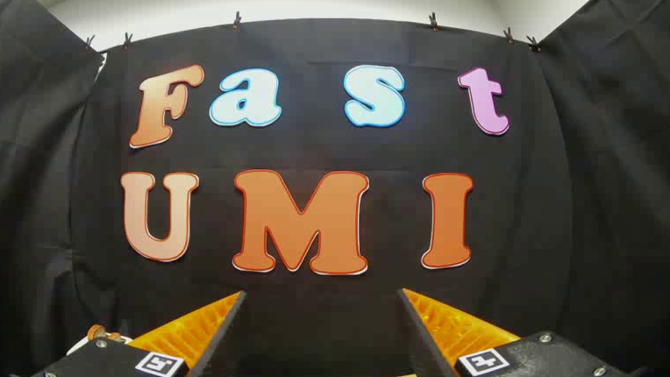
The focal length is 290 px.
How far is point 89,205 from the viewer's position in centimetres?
73.5

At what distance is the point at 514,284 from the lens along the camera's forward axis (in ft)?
2.332

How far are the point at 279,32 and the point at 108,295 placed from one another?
124.0cm

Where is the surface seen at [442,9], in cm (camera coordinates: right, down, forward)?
(54.3, -100.0, 107.7)

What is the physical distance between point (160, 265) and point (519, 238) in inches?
42.68

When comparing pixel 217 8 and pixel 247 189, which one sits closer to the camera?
pixel 247 189

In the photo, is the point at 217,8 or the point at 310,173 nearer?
the point at 310,173

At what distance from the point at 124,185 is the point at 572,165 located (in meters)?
1.495

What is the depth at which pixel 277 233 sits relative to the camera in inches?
28.58

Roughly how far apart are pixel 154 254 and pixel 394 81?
93.5cm

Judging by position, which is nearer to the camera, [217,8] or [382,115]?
[382,115]

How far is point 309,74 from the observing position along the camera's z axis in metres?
0.775

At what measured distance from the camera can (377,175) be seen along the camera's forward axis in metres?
0.741

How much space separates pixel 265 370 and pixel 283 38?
3.876 feet

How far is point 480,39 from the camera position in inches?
31.15

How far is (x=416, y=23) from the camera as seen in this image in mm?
799

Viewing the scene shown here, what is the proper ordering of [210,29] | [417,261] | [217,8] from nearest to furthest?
1. [417,261]
2. [210,29]
3. [217,8]

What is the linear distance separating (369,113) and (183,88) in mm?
594

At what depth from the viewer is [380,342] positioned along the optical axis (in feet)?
2.261

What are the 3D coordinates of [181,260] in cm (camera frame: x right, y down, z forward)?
(-44.1, 24.7, 73.0)

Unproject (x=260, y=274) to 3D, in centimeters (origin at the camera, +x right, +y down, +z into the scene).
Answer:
(-19.4, 26.5, 71.5)

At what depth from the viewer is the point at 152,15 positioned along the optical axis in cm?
89.4

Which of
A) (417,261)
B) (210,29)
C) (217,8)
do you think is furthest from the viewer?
(217,8)
